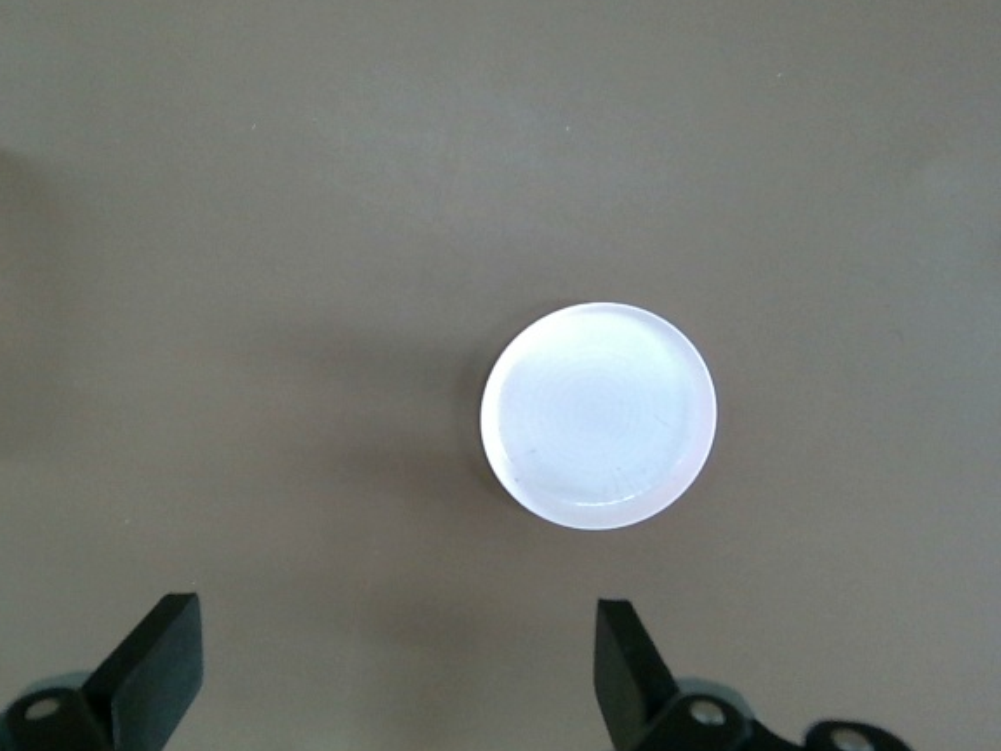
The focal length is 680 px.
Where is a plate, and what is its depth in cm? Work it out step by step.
Location: (596, 411)
Opposite edges: (482, 416), (715, 416)
Apparent size = 715 − 482 = 233 px
Real size ≈ 18.4 cm
Distance = focal length × real size / apparent size = 680 × 18.4 / 233 = 53.7 cm
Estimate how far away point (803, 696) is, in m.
0.585
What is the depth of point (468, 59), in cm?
50.5
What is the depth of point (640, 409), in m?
0.540
